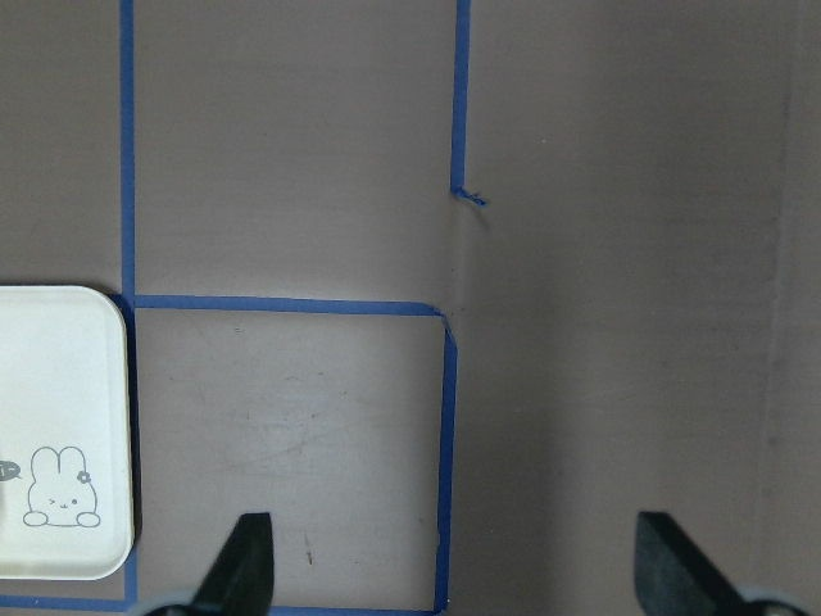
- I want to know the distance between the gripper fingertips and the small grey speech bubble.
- 0.436 m
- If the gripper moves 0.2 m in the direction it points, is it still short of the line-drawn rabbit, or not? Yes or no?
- yes
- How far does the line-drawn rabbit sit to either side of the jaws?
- 0.283 m left
